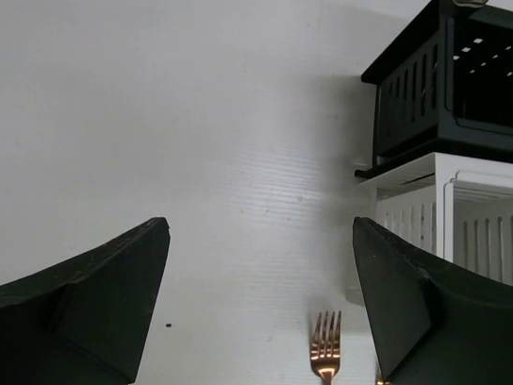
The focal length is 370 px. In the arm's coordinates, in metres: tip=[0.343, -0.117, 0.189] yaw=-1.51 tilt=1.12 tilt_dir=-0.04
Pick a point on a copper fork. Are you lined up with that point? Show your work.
Copper fork: pixel (324, 352)
Where the gripper would land if lowered straight down: (225, 247)
Error right in the picture ≈ 0.088 m
Error up in the picture ≈ -0.089 m
Picture right, in the arm's axes = (cos(yaw), sin(yaw)) = (cos(-1.51), sin(-1.51)) = (0.061, -0.998)
Picture up, in the arm's axes = (-sin(yaw), cos(yaw)) = (0.998, 0.061)
Move = error right * picture right + error up * picture up = 0.088 * (0.061, -0.998) + (-0.089) * (0.998, 0.061) = (-0.083, -0.093) m
Target = tip + move = (0.343, -0.117) + (-0.083, -0.093) = (0.260, -0.210) m
Length of the move = sqrt((-0.083)^2 + (-0.093)^2) = 0.125 m
Lined up (within 0.02 m)? 0.125 >= 0.02, so no
